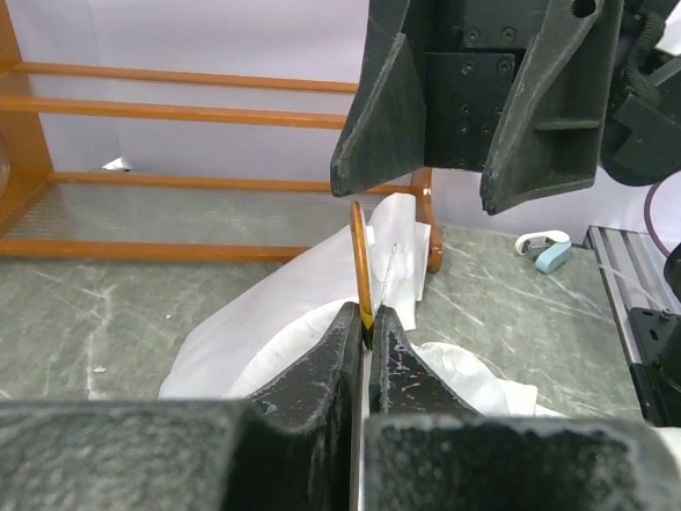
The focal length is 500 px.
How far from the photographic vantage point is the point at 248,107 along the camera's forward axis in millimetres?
585

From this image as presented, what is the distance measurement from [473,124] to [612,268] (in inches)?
18.44

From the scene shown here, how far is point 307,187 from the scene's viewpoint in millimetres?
687

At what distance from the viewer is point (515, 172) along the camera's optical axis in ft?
0.47

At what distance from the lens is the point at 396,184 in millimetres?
694

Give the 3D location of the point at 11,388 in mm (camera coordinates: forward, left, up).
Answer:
(413, 254, -103)

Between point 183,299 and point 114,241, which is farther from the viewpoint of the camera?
point 114,241

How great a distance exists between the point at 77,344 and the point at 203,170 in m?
0.35

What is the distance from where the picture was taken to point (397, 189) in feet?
2.24

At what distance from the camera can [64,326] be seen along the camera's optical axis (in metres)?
0.47

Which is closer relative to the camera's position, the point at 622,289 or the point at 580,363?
the point at 580,363

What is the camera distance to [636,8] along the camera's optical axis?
22.8 centimetres

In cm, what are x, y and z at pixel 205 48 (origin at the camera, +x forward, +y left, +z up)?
(65.6, 17.0, 26.5)

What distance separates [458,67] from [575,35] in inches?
2.38

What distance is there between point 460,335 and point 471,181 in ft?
0.91

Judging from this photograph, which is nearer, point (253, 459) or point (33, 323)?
point (253, 459)

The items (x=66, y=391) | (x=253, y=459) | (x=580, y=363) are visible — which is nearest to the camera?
(x=253, y=459)

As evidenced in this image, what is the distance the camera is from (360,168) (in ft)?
0.55

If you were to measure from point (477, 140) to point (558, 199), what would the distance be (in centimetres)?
51.3

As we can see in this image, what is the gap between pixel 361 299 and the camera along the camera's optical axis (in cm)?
13.5

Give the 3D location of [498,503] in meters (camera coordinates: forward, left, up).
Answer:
(0.029, -0.010, -0.015)

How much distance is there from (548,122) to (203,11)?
0.59 m

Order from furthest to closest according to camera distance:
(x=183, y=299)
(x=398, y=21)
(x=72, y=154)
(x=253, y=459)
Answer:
1. (x=72, y=154)
2. (x=183, y=299)
3. (x=398, y=21)
4. (x=253, y=459)
